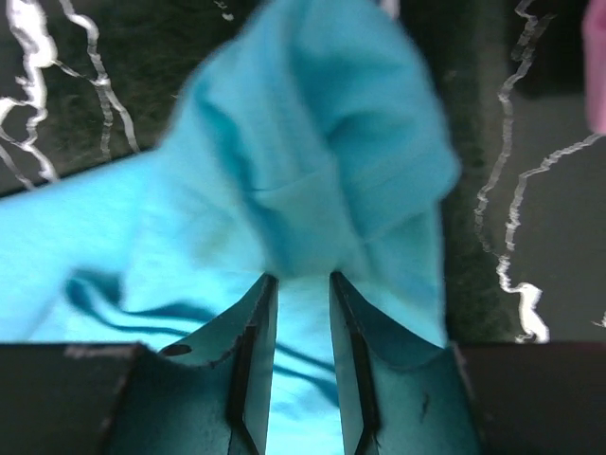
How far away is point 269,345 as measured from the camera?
11.3 cm

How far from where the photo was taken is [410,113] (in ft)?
0.372

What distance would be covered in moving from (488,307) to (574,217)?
1.88 inches

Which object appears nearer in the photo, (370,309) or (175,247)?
(370,309)

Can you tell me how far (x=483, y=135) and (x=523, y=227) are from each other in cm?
4.0

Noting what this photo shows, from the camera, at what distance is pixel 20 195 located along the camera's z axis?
0.483 feet

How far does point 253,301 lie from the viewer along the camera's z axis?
0.109 m

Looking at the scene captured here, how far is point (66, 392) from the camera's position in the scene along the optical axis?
3.2 cm

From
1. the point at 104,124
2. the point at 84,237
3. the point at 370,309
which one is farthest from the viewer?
the point at 84,237

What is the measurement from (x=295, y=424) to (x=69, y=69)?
184mm

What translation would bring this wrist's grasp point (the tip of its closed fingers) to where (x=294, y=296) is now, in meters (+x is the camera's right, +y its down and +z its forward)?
(-0.003, 0.007, 0.001)

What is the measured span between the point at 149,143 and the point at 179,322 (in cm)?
7.8

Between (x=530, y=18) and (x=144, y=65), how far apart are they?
0.117 meters

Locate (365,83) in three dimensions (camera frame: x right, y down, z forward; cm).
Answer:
(1.8, -4.5, 11.2)

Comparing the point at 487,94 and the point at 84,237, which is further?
the point at 84,237

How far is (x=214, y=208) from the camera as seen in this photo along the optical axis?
0.131 metres

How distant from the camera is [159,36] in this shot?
4.50 inches

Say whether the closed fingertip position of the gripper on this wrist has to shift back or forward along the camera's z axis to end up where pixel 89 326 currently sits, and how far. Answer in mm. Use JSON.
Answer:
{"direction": "forward", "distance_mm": 19}

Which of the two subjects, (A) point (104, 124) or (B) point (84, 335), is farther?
(B) point (84, 335)

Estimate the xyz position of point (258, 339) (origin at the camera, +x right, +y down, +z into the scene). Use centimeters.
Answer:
(-1.1, 2.5, 8.7)

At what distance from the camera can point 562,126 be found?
0.117m

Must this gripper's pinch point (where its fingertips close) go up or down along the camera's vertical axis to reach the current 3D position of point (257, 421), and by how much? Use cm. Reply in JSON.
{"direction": "down", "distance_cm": 2.6}

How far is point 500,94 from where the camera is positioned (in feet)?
0.373

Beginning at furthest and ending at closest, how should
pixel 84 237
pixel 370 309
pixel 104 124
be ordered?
1. pixel 84 237
2. pixel 104 124
3. pixel 370 309

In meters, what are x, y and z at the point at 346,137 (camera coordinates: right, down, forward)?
(0.013, -0.030, 0.120)

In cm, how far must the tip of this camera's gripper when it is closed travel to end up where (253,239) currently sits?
2.8

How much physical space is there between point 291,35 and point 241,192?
5.1cm
